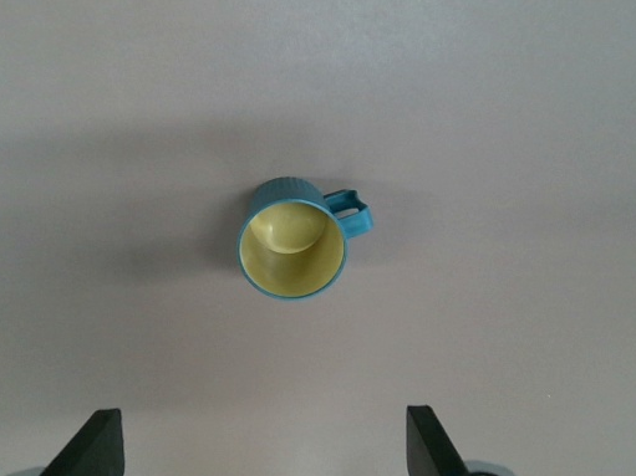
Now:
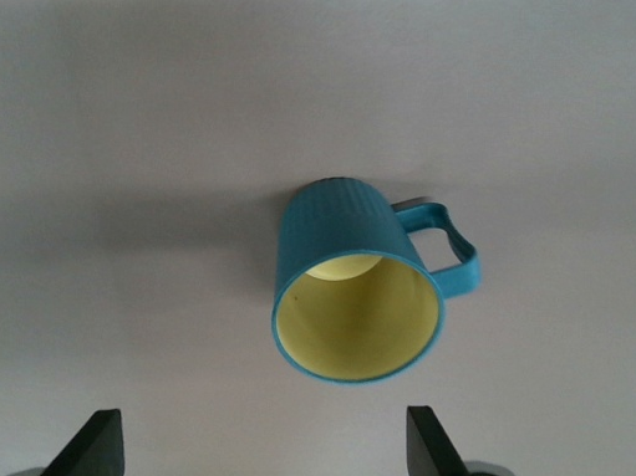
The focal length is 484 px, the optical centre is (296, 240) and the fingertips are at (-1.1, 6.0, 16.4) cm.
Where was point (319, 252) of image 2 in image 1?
[266, 202]
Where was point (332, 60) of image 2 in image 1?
[274, 101]
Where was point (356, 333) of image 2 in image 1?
[298, 276]
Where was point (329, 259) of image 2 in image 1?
[273, 209]
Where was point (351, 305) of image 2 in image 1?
[298, 263]
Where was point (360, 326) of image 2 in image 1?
[301, 273]
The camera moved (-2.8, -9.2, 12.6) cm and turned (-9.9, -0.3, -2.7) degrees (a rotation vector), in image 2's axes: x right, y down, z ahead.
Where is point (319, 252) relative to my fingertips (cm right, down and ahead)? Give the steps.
Match in image 1: (266, 202)
Lens distortion: small
Without the rotation = (266, 202) rotated by (9.9, 0.3, 2.7) degrees = (272, 115)
Disparity in y = 115 - 252 = -137 px
Pixels from centre = 115 - 240 = -125 px
Depth = (focal length · move down - pixels from centre · move ahead) / disparity = (484 · (-9.2) - (-125) · 12.6) / (-137) = (-4452.8 - (-1575)) / (-137) = -2877.8 / (-137) = 21.0 cm
Right of the camera = (x - centre x) · depth / focal length = (319 - 296) · 21.0 / 484 = 1.0 cm
Down from the camera = (y - centre y) · depth / focal length = (252 - 240) · 21.0 / 484 = 0.5 cm
From the fingertips = (right, down, depth) - fingertips = (1.0, 0.5, 21.0) - (-1.1, 6.0, 16.4) = (2.1, -5.5, 4.6) cm
Is that point where the fingertips would close? no
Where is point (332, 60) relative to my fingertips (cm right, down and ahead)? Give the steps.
Match in image 1: (274, 101)
Lens distortion: small
Without the rotation = (274, 101) rotated by (9.9, 0.3, 2.7) degrees = (284, 4)
Disparity in y = 4 - 60 = -56 px
Pixels from centre = 4 - 240 = -236 px
Depth = (focal length · move down - pixels from centre · move ahead) / disparity = (484 · (-9.2) - (-236) · 12.6) / (-56) = (-4452.8 - (-2973.6)) / (-56) = -1479.2 / (-56) = 26.4 cm
Right of the camera = (x - centre x) · depth / focal length = (332 - 296) · 26.4 / 484 = 2.0 cm
Down from the camera = (y - centre y) · depth / focal length = (60 - 240) · 26.4 / 484 = -9.8 cm
From the fingertips = (right, down, depth) - fingertips = (2.0, -9.8, 26.4) - (-1.1, 6.0, 16.4) = (3.1, -15.8, 10.0) cm
Is that point where the fingertips would close? no
